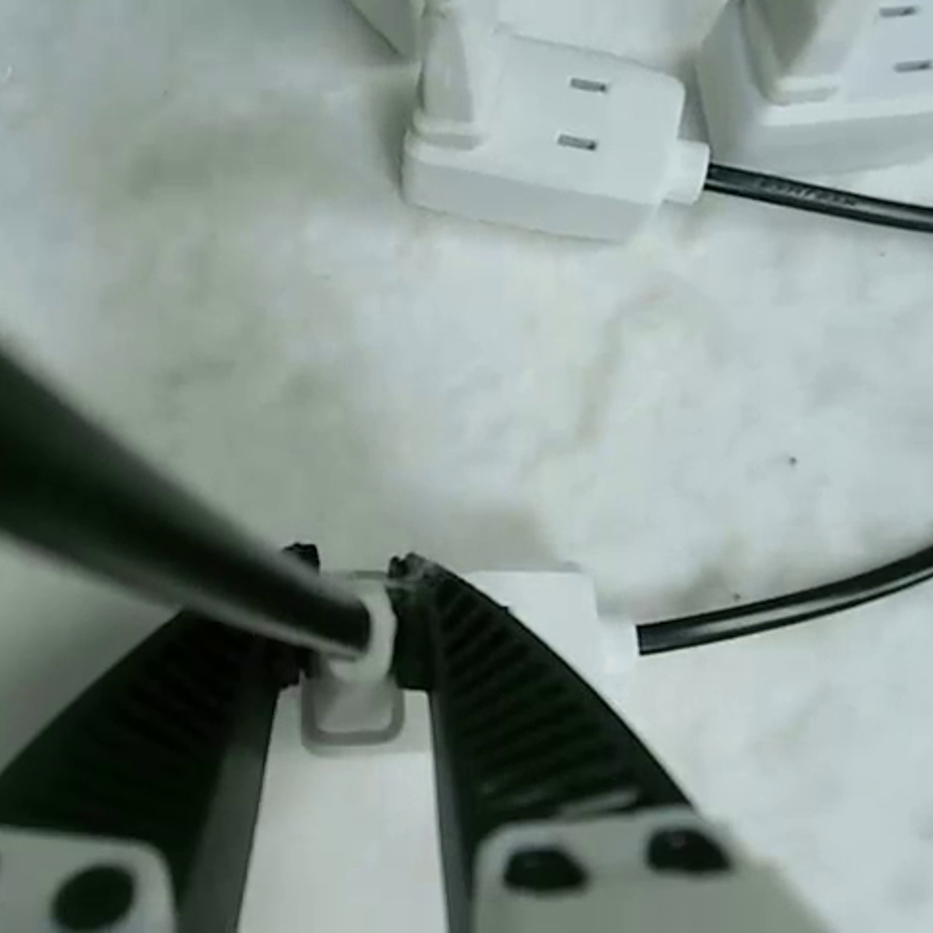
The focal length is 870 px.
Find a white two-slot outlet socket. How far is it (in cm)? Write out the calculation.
Position in the image: (545, 137)
Endpoints: (419, 101), (680, 150)
Span in the image = sqrt((680 - 419)**2 + (150 - 101)**2) = 266 px
True span ~ 4.9 cm
Depth = focal length * true span / span in the image = 870 * 4.9 / 266 = 16.0 cm
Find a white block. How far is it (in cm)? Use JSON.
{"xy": [545, 593], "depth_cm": 14.4}
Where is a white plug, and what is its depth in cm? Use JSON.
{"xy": [350, 706], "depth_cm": 12.4}
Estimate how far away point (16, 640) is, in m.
0.159
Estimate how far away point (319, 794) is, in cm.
15.3
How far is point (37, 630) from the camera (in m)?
0.159
